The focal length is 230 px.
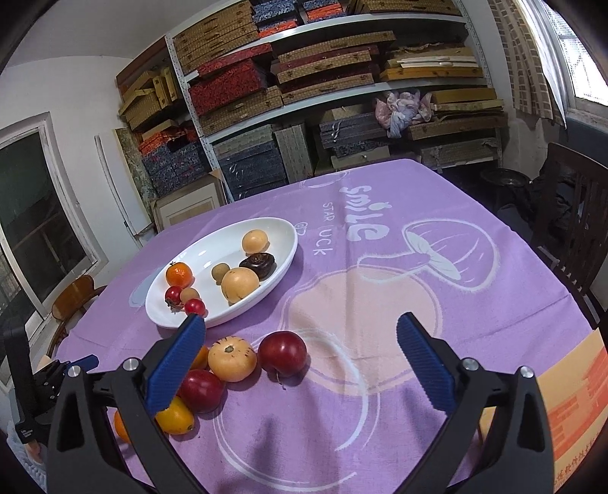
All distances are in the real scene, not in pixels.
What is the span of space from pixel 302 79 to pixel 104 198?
1.460m

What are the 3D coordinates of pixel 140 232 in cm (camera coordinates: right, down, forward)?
(-115.7, -12.8, 141.3)

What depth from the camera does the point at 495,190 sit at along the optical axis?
96.6 centimetres

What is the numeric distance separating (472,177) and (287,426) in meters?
1.520

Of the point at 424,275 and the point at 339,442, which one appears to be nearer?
the point at 339,442

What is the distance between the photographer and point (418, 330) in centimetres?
8.6

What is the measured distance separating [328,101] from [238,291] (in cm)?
122.9

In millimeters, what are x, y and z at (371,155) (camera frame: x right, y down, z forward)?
(405, -543, 1216)

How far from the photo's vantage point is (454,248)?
0.243 metres

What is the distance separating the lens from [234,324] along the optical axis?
252mm

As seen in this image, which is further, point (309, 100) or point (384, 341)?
point (309, 100)

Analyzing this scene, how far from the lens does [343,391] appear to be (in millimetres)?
153

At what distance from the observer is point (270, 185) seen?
142.5 centimetres

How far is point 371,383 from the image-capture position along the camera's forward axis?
0.497ft

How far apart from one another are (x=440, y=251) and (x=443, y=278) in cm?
4.9

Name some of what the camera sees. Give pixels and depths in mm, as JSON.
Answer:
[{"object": "dark red plum", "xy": [282, 352], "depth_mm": 165}, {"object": "pale mushroom drawing", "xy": [437, 251], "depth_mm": 250}]

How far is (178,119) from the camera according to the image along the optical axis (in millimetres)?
1520

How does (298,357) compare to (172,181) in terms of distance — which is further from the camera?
(172,181)
